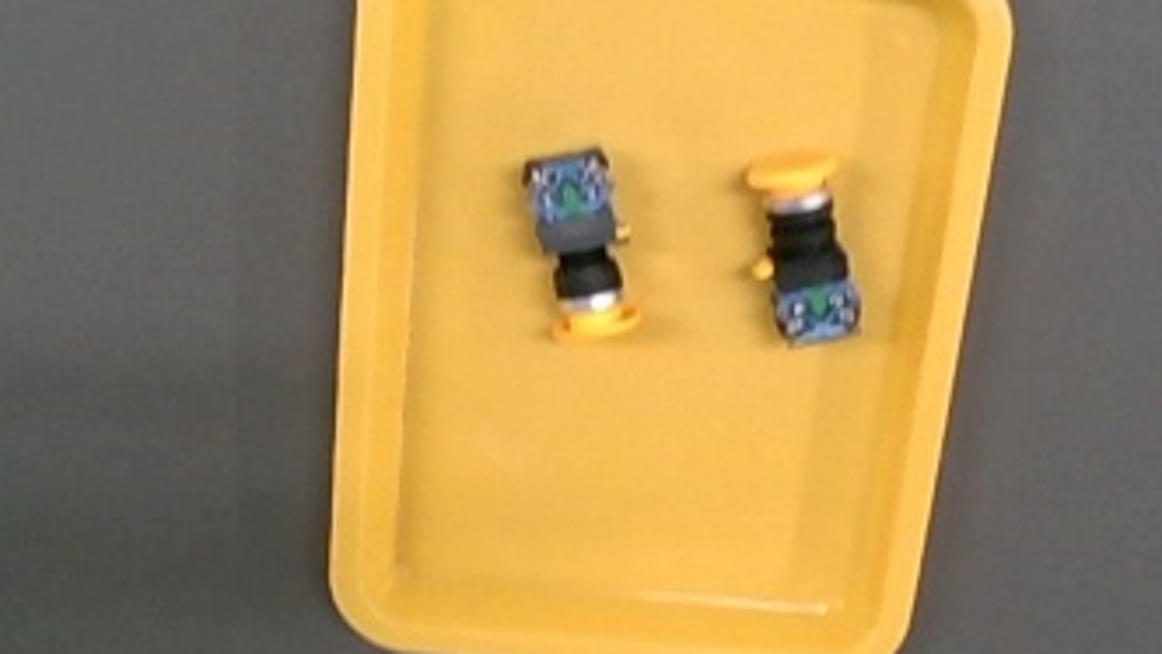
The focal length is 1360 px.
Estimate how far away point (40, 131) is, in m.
0.578
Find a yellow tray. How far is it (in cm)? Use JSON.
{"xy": [691, 498], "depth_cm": 63.6}
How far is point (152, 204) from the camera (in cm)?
58.8
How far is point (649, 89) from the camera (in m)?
0.582
